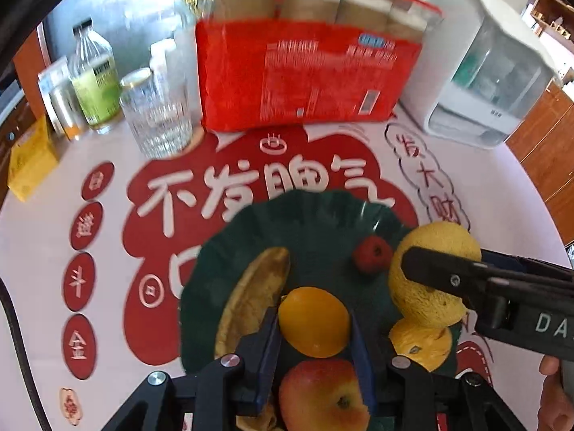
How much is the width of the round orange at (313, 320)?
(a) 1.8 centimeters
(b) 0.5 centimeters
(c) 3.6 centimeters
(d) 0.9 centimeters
c
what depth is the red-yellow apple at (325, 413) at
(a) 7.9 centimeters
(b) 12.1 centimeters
b
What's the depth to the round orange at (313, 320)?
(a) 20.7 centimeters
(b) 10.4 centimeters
b
